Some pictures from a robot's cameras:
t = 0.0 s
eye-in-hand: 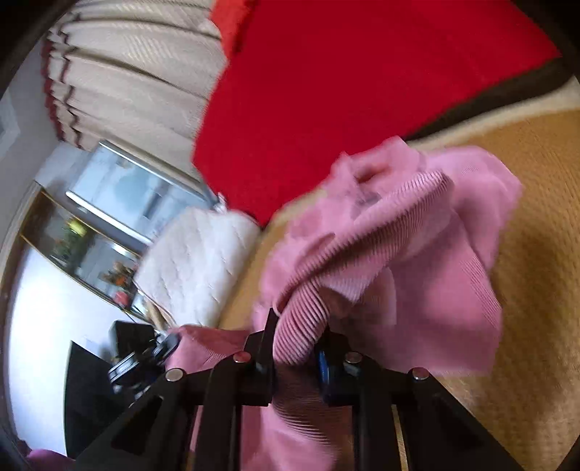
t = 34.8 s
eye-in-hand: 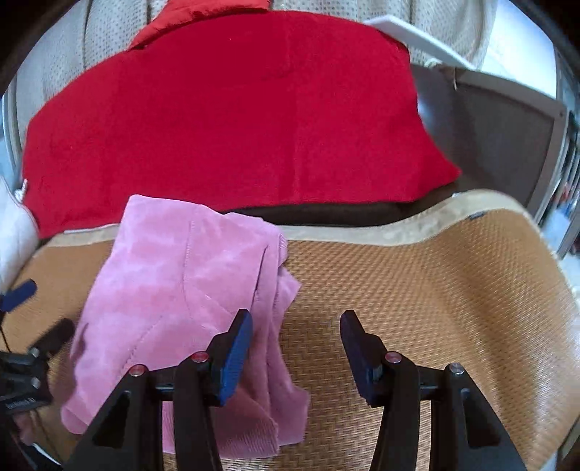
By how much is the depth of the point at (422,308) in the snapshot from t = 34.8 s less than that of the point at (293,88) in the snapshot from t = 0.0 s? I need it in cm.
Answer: 17.2
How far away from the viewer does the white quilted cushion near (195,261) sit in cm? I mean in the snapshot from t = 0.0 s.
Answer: 81.8
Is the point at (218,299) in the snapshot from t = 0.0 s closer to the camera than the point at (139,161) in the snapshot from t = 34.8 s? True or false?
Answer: False
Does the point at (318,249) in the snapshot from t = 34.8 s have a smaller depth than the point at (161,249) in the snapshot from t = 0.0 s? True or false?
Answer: True
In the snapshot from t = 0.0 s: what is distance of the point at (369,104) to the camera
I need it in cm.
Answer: 31.5
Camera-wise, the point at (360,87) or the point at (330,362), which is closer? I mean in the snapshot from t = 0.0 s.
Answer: point at (330,362)
